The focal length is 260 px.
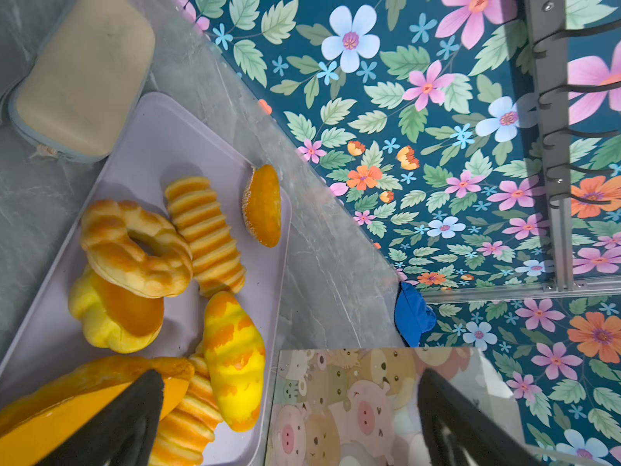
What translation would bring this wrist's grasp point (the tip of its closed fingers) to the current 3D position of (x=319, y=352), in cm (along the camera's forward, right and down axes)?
(25.6, 1.8, 9.8)

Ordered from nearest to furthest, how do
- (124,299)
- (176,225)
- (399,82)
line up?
(124,299) → (176,225) → (399,82)

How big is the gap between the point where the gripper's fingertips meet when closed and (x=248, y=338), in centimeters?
18.7

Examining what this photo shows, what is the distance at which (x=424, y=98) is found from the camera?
46.9 cm

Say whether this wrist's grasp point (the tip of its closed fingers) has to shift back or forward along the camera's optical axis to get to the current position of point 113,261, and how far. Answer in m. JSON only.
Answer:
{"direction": "forward", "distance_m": 0.093}

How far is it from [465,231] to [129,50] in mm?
770

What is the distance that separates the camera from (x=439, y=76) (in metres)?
0.44

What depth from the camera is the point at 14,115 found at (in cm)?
18.7

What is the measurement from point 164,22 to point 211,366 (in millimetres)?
425

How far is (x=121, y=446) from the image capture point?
0.07 meters

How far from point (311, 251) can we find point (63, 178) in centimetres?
38.0

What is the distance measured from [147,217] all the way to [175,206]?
36 mm

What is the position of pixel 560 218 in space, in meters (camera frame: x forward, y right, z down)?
(0.584, 0.521, -0.028)

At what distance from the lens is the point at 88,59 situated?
225mm

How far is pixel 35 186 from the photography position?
21.1 cm

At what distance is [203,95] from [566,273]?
3.076ft

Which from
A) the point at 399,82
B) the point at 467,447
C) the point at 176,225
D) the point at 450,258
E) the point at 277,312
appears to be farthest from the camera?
the point at 450,258

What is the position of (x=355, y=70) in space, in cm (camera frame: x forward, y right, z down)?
(44.9, 7.4, -25.6)

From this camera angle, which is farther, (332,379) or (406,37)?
(406,37)

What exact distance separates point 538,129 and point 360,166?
0.31 meters

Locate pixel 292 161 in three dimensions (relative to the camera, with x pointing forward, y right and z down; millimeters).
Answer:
(527, -40, -135)

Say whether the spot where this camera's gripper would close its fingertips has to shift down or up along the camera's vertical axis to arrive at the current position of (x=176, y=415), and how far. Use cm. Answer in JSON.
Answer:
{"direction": "down", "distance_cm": 10.9}

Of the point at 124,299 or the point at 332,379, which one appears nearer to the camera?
the point at 124,299

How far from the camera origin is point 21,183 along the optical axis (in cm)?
20.4

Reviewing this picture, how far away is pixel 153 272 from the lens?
0.678 feet

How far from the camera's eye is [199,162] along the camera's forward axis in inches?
13.61

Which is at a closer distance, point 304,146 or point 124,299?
point 124,299
